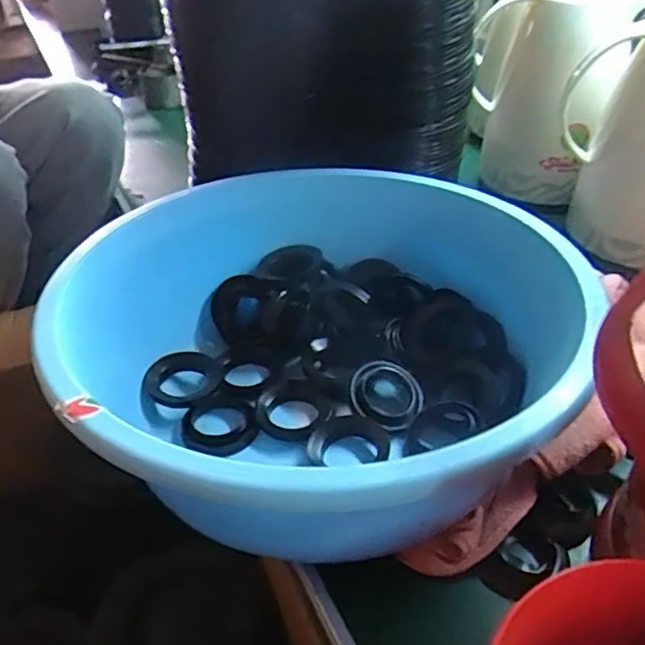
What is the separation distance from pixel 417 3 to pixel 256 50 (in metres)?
0.249

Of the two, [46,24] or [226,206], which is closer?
[226,206]

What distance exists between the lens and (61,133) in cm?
77.0

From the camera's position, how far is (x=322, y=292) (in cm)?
55.8

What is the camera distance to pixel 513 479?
418 mm

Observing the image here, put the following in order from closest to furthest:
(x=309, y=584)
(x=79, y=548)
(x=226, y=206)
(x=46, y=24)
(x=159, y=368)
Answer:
(x=309, y=584), (x=159, y=368), (x=226, y=206), (x=79, y=548), (x=46, y=24)

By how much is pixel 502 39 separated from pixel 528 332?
656 mm

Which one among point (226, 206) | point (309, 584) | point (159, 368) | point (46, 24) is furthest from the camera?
point (46, 24)

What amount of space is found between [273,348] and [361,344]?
0.268ft

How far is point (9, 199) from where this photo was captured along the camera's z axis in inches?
26.99

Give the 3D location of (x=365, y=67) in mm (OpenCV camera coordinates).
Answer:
(41, -242, 595)

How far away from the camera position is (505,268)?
1.640 feet

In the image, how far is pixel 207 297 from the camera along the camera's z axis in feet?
1.900

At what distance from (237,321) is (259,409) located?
0.348ft

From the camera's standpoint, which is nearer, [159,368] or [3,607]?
[159,368]

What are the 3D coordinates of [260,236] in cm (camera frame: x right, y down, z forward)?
(-5.7, -7.9, 57.7)

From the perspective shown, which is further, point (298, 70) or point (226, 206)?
point (298, 70)

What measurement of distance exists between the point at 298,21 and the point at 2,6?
2060mm

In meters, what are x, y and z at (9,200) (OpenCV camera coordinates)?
(-0.343, -0.134, 0.687)

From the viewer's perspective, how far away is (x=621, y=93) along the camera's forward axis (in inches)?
24.32

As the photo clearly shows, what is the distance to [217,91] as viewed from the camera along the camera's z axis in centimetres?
76.2

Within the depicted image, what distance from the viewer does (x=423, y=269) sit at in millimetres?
559

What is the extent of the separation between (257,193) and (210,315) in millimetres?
120
